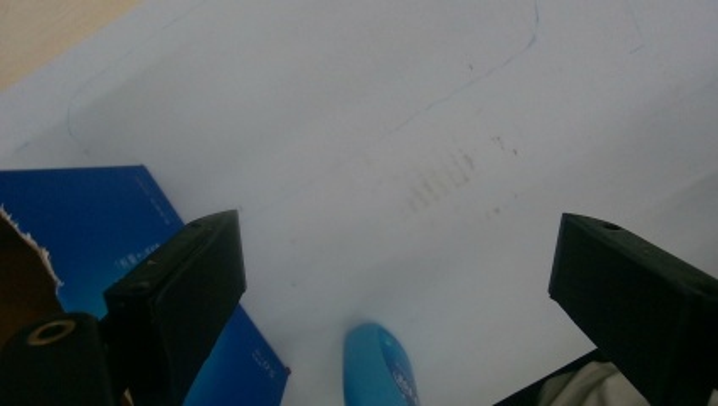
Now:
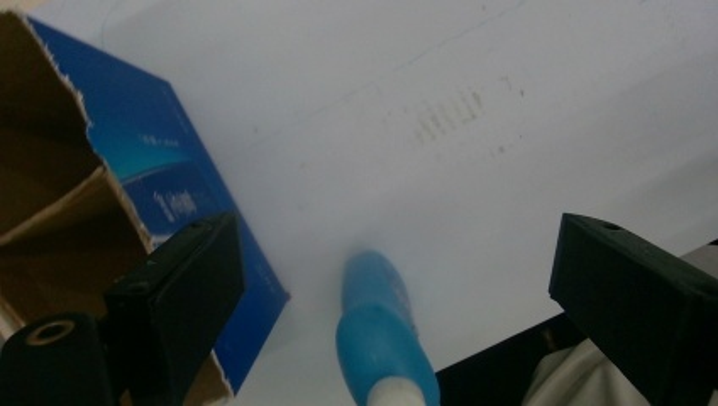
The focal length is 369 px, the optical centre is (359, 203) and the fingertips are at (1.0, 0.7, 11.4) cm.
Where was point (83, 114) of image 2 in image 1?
[54, 273]
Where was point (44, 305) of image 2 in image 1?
out of view
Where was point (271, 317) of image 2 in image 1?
[274, 399]
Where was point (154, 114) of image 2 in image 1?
[129, 216]
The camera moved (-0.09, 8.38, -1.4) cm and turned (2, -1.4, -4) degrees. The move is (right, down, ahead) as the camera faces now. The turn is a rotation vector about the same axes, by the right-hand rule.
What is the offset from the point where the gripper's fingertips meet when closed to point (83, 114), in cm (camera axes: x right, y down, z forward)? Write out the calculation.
In image 1: (54, 273)
Lens distortion: small
Corrected for the turn = (54, 273) rotated by (-2, 1.4, 4) degrees = (63, 264)
Shift in y = 264 - 114 = 150 px
Pixels from centre = 264 - 203 = 61 px
Depth = (focal length * move down - pixels from centre * move ahead) / shift = (369 * 8.38 - 61 * (-1.4)) / 150 = (3092.22 - (-85.4)) / 150 = 3177.62 / 150 = 21.2 cm
Right of the camera: about -16.0 cm
Down from the camera: about -5.2 cm
From the fingertips = (right, down, depth) - fingertips = (-16.0, -5.2, 21.2) - (1.0, 0.7, 11.4) = (-17.0, -5.9, 9.8) cm
Is that point where the fingertips would close? no
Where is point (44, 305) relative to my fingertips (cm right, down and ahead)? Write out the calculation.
In image 1: out of view, so can't triangulate
Depth: about 22.6 cm
Right of the camera: about -19.5 cm
Down from the camera: about 6.3 cm
From the fingertips = (right, down, depth) - fingertips = (-19.5, 6.3, 22.6) - (1.0, 0.7, 11.4) = (-20.5, 5.6, 11.2) cm
Is that point where the fingertips would close? no
